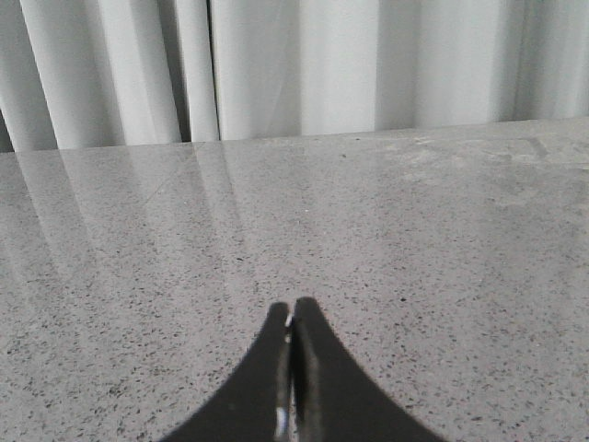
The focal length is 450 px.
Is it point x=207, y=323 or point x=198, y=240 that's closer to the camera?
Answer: Point x=207, y=323, by the look of it.
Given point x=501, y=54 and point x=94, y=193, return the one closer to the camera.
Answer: Going with point x=94, y=193.
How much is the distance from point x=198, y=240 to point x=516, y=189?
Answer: Around 0.288 m.
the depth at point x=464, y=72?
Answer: It's 0.616 m away.
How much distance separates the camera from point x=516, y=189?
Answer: I'd say 0.415 m.
